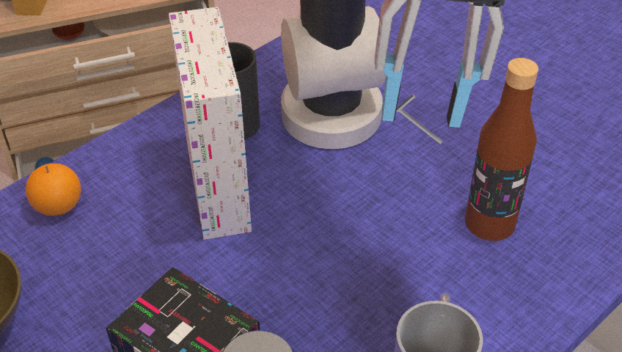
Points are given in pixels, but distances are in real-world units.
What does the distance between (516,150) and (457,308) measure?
198 mm

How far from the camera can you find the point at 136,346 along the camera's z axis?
80.6 cm

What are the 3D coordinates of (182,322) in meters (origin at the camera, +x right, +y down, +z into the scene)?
(-0.122, 0.139, 0.825)

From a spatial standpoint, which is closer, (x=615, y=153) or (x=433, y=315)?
(x=433, y=315)

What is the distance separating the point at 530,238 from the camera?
101.1 cm

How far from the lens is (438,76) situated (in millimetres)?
1223

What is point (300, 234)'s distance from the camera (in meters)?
1.017

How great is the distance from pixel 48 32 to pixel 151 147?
3.845ft

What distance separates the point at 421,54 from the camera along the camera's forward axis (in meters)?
1.259

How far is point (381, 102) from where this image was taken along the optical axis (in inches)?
44.68

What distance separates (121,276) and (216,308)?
0.184 meters

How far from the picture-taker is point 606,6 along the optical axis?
52.90 inches

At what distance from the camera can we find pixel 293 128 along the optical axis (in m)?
1.120

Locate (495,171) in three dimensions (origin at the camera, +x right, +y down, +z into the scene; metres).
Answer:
(0.198, -0.005, 0.932)

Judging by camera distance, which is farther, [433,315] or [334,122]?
[334,122]

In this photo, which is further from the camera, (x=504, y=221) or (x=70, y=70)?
(x=70, y=70)

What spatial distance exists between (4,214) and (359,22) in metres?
0.484
